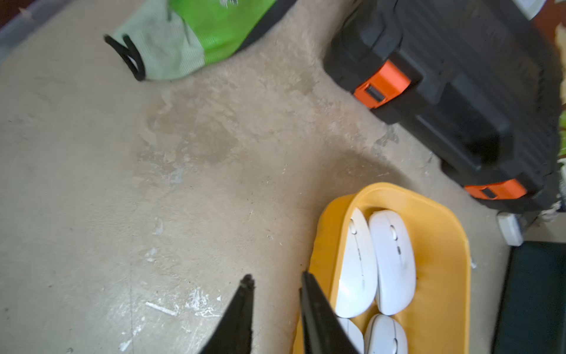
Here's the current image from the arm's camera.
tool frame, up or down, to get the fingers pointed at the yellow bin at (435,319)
down
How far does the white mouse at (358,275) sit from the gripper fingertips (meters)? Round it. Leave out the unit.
0.13
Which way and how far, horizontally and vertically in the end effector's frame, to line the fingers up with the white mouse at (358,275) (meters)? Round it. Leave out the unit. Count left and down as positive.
(-0.08, 0.08)
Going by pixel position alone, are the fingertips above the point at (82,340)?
yes
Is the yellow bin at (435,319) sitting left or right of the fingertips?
right
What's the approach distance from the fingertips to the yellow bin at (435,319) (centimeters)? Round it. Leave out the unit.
6
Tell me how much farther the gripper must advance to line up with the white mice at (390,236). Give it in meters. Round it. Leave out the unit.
0.11
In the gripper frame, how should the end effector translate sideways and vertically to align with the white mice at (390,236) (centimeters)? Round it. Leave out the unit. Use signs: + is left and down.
(-12, 7)
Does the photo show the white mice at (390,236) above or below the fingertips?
above
